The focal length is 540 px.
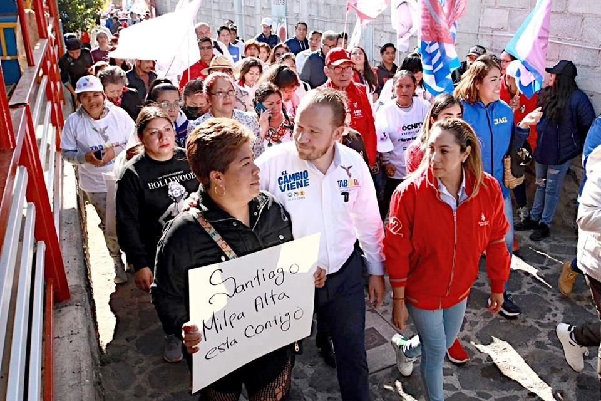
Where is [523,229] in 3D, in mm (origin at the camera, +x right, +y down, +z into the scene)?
(2515, 329, 6047)

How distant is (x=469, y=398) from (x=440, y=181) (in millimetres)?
1549

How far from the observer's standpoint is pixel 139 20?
22.6 m

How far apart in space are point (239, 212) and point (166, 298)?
1.57ft

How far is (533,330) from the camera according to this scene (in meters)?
4.13

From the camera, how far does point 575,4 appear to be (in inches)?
224

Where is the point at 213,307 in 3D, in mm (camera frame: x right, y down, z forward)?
(-348, 431, 2146)

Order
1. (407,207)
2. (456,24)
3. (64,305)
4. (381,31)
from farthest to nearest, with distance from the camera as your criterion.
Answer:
(381,31), (456,24), (64,305), (407,207)

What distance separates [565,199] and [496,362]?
10.1ft

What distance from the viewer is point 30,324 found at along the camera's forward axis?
313 centimetres

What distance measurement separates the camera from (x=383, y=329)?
4.16m

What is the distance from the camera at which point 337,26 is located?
40.2 ft

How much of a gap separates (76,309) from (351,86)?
10.6 ft

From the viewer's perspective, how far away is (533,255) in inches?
213

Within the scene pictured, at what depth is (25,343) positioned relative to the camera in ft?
7.53

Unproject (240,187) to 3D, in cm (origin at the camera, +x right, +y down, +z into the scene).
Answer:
(-25, -6, 220)

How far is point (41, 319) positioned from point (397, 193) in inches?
74.1

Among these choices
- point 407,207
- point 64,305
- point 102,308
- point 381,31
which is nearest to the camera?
point 407,207

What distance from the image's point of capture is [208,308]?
213cm

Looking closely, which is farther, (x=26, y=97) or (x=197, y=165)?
(x=26, y=97)

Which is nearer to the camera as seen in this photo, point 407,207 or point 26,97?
point 407,207

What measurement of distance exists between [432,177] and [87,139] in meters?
3.17
